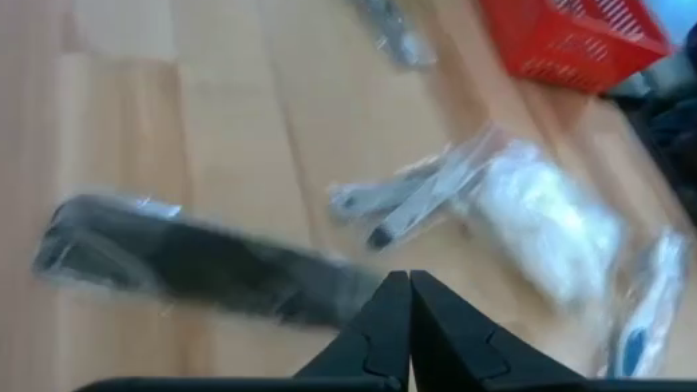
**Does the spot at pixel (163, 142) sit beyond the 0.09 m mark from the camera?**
Yes.

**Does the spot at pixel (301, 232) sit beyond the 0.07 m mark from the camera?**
Yes.

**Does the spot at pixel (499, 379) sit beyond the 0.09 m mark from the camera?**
No.

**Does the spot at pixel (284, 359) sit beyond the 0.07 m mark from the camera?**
Yes.

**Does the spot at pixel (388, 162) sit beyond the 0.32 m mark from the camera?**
No.

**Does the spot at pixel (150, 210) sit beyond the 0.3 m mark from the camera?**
No.

